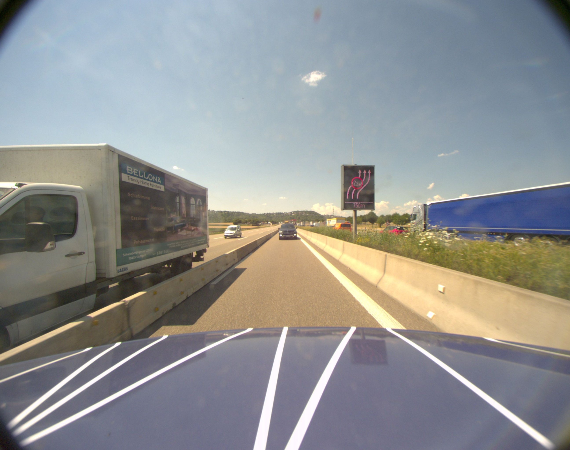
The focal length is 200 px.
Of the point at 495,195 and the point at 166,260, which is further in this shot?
the point at 495,195

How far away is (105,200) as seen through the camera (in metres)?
3.46

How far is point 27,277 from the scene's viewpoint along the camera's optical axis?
240cm

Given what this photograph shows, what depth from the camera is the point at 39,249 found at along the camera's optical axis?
8.96ft

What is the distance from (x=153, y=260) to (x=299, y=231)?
32.8 metres

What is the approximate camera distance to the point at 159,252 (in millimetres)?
4688

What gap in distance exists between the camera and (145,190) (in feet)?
13.9

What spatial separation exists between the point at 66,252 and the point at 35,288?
0.51 metres

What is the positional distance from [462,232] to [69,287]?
2434 centimetres

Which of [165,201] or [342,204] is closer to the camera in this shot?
[165,201]

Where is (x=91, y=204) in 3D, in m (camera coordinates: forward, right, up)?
(3.35, -3.26, 0.39)

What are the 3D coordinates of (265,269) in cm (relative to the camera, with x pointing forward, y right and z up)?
(769, -77, -163)

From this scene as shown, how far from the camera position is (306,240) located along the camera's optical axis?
20.0 m

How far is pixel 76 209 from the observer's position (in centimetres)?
309

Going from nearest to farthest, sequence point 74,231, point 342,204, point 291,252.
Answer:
point 74,231, point 342,204, point 291,252

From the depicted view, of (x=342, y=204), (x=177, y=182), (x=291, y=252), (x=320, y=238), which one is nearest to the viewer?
(x=177, y=182)

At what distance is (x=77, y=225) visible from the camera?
3.27m

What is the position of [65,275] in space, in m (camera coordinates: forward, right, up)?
(2.80, -3.08, -0.68)

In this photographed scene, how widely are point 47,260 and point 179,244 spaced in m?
3.14

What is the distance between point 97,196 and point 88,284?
1470 millimetres

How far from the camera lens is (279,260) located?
966 centimetres

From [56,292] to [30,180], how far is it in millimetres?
2353

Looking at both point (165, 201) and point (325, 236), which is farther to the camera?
point (325, 236)
